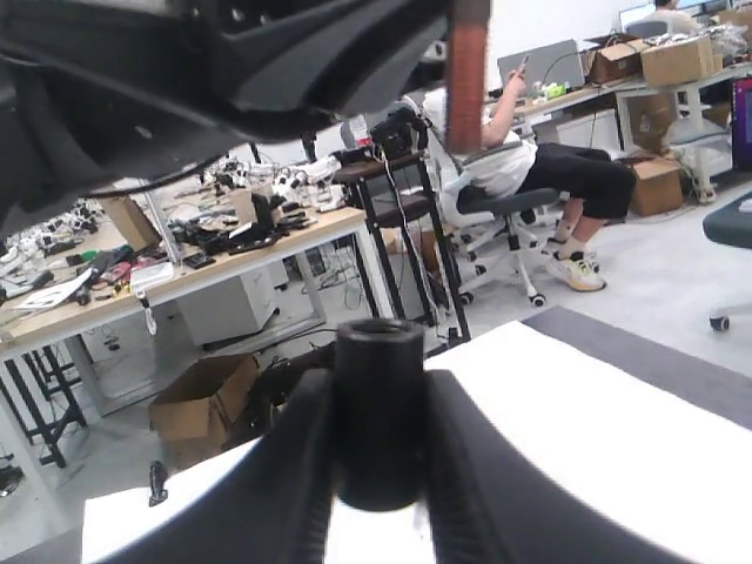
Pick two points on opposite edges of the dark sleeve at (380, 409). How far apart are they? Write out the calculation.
Actual size ≈ 3.4 cm
Edge pixels: (380, 319), (380, 511)
Size in the image = 511 − 319 = 192 px
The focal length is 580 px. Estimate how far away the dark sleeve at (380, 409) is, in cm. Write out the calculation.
Depth = focal length × actual size ÷ size in the image = 580 × 3.4 ÷ 192 = 10.3 cm
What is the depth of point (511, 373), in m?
0.710
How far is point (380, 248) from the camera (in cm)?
212.1
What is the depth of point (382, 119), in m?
2.078
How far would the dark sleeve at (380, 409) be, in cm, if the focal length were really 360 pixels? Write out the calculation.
Depth = focal length × actual size ÷ size in the image = 360 × 3.4 ÷ 192 = 6.4 cm
